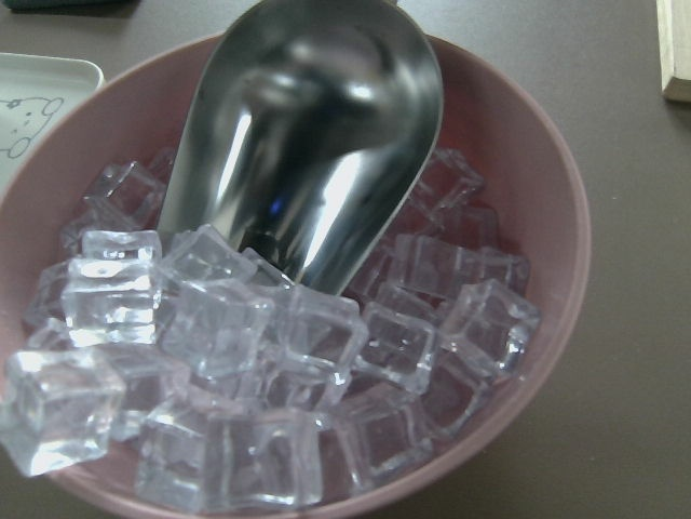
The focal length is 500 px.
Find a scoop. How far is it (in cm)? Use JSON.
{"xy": [310, 134], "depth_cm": 18.5}
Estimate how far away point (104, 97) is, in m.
0.227
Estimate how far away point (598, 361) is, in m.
0.232
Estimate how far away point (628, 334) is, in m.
0.238
